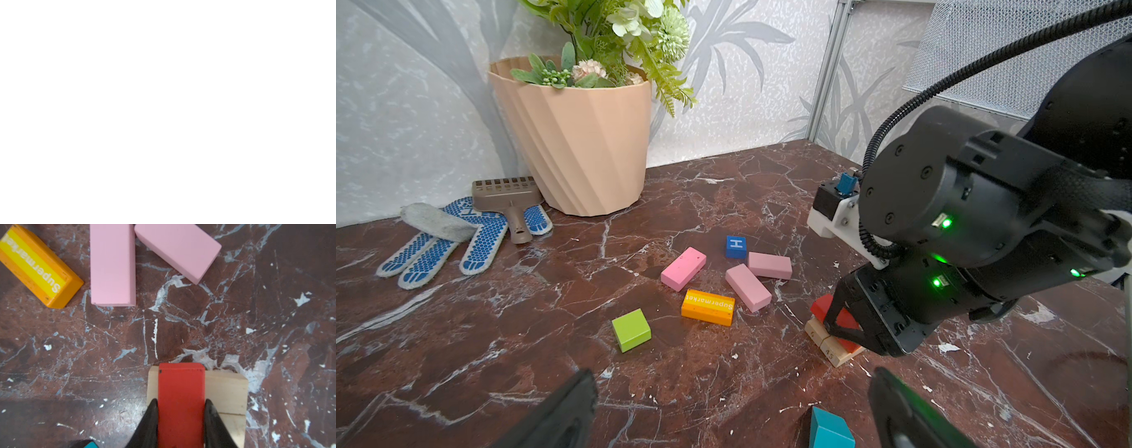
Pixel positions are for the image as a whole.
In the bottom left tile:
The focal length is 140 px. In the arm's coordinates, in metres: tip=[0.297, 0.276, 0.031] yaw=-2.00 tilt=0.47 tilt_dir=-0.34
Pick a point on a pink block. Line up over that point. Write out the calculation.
Pink block: pixel (113, 261)
Going straight down, the gripper lands at: (178, 405)
Offset right in the picture ~ -0.048 m
Offset up in the picture ~ 0.095 m
Picture right, in the arm's axes = (cos(yaw), sin(yaw)) = (cos(-2.00), sin(-2.00)) = (-0.416, -0.909)
Picture up, in the arm's axes = (-sin(yaw), cos(yaw)) = (0.909, -0.416)
Move = offset right * picture right + offset up * picture up = -0.048 * (-0.416, -0.909) + 0.095 * (0.909, -0.416) = (0.106, 0.004) m
Target = tip + move = (0.297, 0.276) + (0.106, 0.004) = (0.403, 0.280) m
Distance to move = sqrt(0.106**2 + 0.004**2) = 0.106 m
Already lined up (within 0.02 m)? 0.106 >= 0.02, so no
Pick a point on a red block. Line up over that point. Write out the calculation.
Red block: pixel (181, 383)
Going straight down, the gripper lands at: (178, 405)
Offset right in the picture ~ 0.002 m
Offset up in the picture ~ 0.017 m
Picture right, in the arm's axes = (cos(yaw), sin(yaw)) = (cos(-2.00), sin(-2.00)) = (-0.416, -0.909)
Picture up, in the arm's axes = (-sin(yaw), cos(yaw)) = (0.909, -0.416)
Move = offset right * picture right + offset up * picture up = 0.002 * (-0.416, -0.909) + 0.017 * (0.909, -0.416) = (0.015, -0.009) m
Target = tip + move = (0.297, 0.276) + (0.015, -0.009) = (0.312, 0.267) m
Distance to move = sqrt(0.015**2 + (-0.009)**2) = 0.017 m
Already lined up (within 0.02 m)? 0.017 < 0.02, so yes
